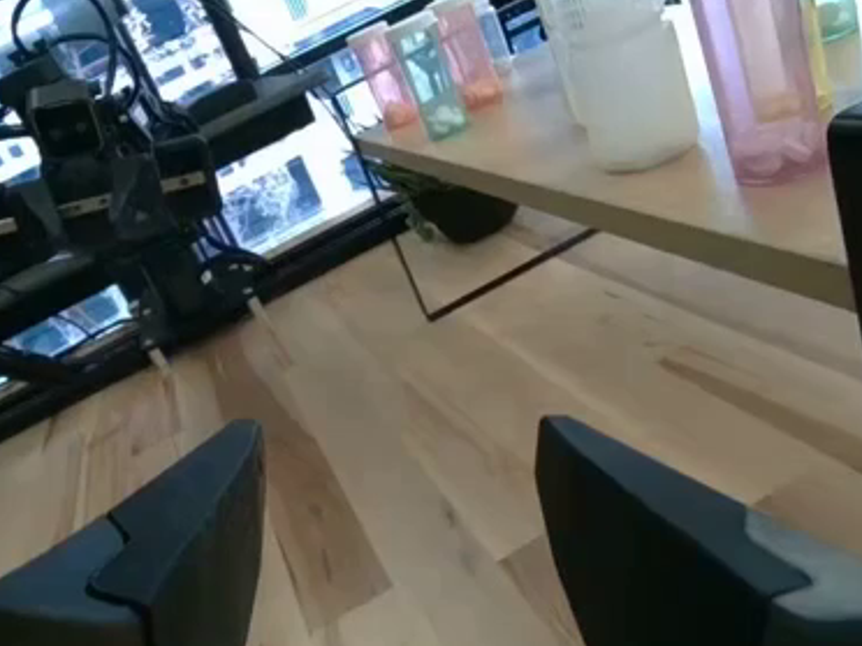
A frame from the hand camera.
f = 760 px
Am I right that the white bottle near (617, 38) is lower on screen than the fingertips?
no
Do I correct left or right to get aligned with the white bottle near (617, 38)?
right
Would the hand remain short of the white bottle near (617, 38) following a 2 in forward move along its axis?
yes
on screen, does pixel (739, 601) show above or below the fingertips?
below
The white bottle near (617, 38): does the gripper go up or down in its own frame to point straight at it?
up
